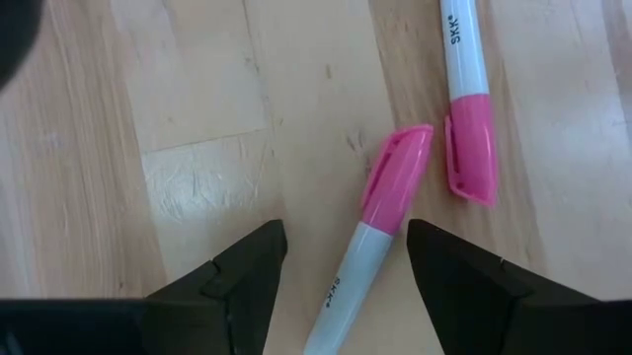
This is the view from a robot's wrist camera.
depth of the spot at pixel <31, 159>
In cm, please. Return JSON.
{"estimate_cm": 10.1}
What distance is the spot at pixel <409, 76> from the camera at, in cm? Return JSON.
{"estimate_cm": 11.1}
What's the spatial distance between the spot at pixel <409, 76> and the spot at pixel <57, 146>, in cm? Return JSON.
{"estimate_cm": 11.8}
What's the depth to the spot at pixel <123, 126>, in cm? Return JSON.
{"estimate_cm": 10.3}
